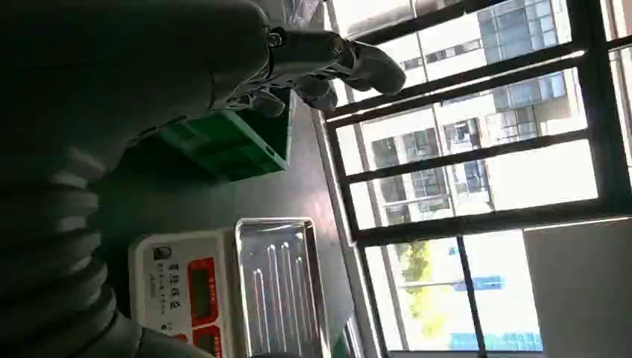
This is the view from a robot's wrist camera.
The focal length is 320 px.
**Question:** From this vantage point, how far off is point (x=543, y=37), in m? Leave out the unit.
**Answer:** 1.57

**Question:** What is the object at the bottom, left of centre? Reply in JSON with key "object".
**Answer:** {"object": "weighing scale"}

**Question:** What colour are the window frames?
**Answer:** Black

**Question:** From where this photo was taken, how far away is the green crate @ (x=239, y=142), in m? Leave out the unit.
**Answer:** 0.41

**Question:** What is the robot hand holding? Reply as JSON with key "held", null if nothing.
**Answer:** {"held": null}

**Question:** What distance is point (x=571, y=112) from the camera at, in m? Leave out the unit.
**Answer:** 1.57

